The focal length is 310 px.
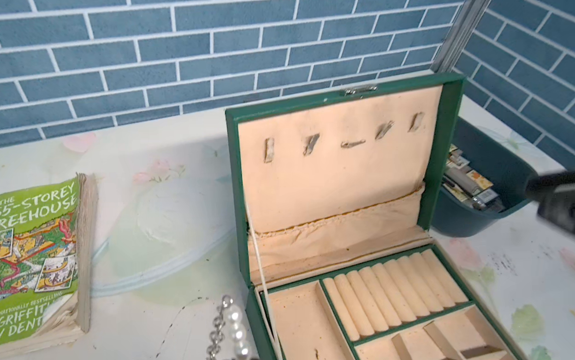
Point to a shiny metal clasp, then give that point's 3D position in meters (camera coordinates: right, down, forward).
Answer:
[359, 90], at (0.061, -0.073, 0.290)

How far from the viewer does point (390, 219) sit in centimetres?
37.4

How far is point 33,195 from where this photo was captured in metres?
0.361

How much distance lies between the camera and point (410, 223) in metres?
0.394

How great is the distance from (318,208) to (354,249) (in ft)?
0.238

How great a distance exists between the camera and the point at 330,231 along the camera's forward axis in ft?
1.113

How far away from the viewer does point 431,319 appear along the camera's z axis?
0.331 m

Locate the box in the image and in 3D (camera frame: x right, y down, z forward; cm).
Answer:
[334,189], at (4.4, 1.1, 32.3)

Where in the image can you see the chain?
(216, 335)

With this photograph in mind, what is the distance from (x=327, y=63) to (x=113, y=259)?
0.552m

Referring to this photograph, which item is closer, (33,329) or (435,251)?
(33,329)

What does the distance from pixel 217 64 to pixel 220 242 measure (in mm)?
323

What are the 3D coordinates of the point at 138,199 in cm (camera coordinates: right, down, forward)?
(-22.0, 2.7, 42.6)

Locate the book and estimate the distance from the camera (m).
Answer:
(86, 255), 0.330 m

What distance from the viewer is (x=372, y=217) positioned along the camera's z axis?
1.183 feet

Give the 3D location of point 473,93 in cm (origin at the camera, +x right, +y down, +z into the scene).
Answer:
(42.1, -18.5, 80.2)

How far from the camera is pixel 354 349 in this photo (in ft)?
0.948

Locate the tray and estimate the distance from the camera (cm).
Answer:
(478, 223), 43.9 cm

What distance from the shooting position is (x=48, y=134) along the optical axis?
0.490m

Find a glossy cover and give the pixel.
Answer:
(18, 255)

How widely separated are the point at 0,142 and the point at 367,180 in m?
0.581

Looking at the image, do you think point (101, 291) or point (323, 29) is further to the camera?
point (323, 29)
